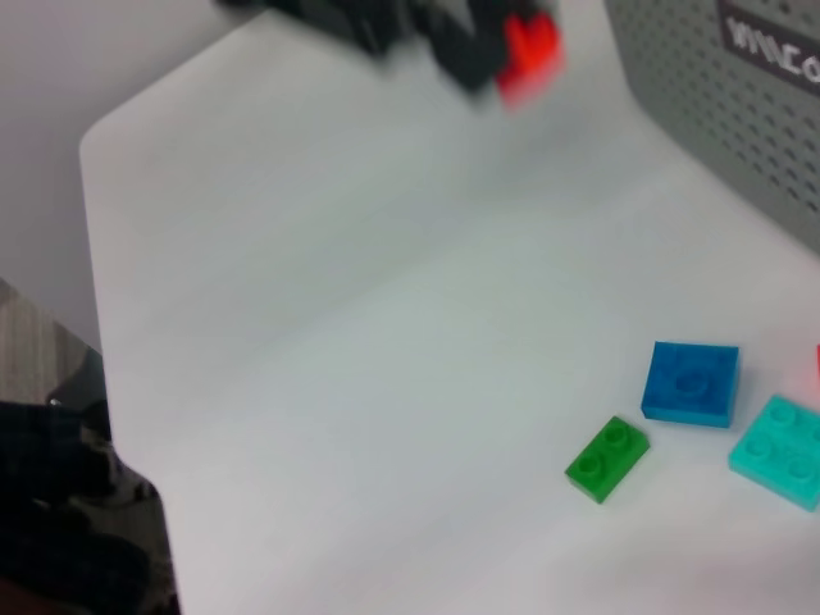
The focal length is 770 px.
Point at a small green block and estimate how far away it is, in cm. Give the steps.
Location: (619, 445)
Opposite edges: (580, 490), (634, 428)
Size in the image = sqrt((634 - 580)^2 + (490 - 428)^2) = 82 px
Real size: about 3.2 cm
Depth = focal length * real size / size in the image = 770 * 3.2 / 82 = 30.0 cm
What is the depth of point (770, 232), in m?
0.339
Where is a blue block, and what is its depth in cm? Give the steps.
Location: (693, 378)
Opposite edges: (685, 423), (695, 345)
Size in the image = sqrt((695 - 685)^2 + (423 - 345)^2) = 79 px
Real size: about 3.2 cm
Depth = focal length * real size / size in the image = 770 * 3.2 / 79 = 31.2 cm
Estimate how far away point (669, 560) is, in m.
0.279
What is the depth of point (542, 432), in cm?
32.9
